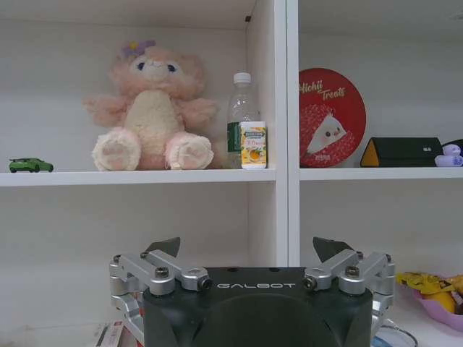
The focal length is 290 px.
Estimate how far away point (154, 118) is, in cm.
51.7
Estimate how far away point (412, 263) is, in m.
0.737
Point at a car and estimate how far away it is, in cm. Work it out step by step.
Pixel: (31, 165)
Opposite edges: (9, 165), (52, 165)
Span in the image = 52 - 9 = 43 px
True span ≈ 6.7 cm
Depth = focal length * true span / span in the image = 290 * 6.7 / 43 = 45.2 cm
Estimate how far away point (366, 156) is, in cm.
65.2
